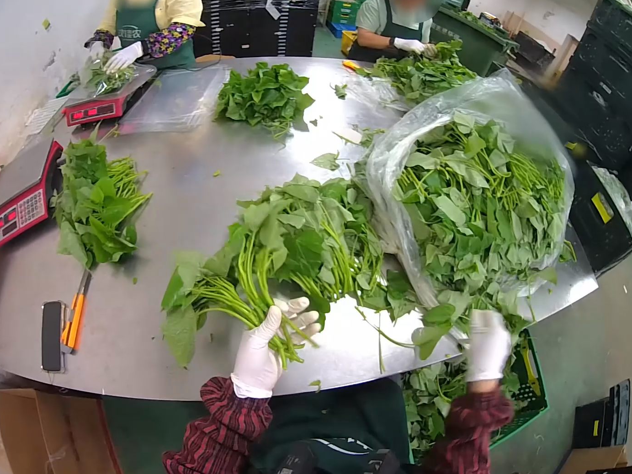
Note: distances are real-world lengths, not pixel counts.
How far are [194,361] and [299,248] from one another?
0.943 feet

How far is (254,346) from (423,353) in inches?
12.99

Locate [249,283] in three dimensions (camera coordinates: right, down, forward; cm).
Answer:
(-8.7, 6.0, 35.5)

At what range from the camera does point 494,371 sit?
11.76 inches

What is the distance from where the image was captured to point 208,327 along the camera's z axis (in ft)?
1.526

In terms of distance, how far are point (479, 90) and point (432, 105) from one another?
13.8cm

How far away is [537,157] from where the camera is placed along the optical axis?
548mm

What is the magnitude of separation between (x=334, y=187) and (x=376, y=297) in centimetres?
24.1

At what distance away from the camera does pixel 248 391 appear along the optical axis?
30.6 centimetres

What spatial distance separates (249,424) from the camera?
0.295 meters

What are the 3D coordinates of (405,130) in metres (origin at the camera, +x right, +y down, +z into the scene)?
(0.201, -0.240, 0.577)

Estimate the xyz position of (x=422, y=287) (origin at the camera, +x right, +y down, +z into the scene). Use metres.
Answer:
(0.222, 0.106, 0.551)

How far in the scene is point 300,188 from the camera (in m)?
0.505

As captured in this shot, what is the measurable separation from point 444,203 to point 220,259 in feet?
1.335

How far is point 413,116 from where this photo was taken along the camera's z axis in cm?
56.5

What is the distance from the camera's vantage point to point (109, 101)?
2.366 feet

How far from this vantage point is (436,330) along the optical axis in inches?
20.23

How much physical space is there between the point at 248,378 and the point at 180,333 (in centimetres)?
11.3
